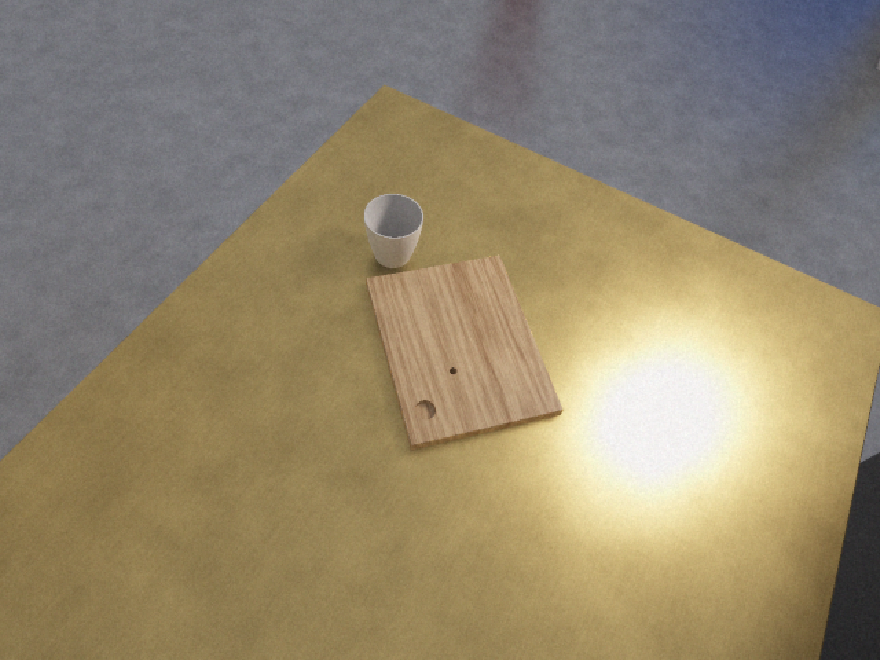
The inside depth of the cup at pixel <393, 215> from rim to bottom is 0.053m.
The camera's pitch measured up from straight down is 32 deg.
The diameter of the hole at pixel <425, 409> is 0.019m.
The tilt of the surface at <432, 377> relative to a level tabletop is 0 deg.
